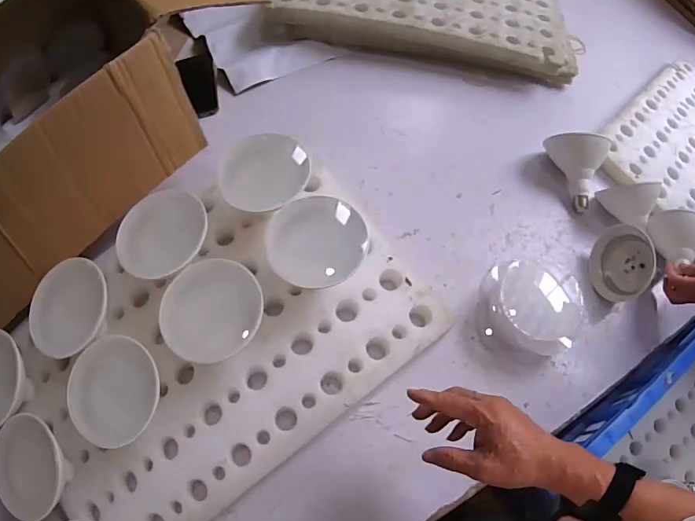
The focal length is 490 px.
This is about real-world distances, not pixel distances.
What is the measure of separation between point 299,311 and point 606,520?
421 mm

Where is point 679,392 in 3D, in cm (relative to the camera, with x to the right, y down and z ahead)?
(60.9, 23.2, 71.8)

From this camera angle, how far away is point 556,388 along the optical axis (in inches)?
23.51

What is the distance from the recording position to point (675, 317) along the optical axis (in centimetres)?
65.4

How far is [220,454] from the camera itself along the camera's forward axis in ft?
1.70

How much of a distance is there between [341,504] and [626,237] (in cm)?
55.9

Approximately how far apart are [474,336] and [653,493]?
13.48 inches

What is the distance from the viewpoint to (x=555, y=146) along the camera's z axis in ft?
2.44

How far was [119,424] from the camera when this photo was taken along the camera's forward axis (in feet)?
1.41

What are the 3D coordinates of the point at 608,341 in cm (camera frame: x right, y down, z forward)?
(38.1, 11.3, 62.9)

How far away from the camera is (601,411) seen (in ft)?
2.14

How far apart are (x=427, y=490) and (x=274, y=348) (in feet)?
0.83

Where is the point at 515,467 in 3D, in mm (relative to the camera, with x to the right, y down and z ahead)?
(132, 167, 348)

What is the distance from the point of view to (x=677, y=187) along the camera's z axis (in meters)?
0.74

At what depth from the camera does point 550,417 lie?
0.58 m

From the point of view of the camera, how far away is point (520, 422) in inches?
14.52
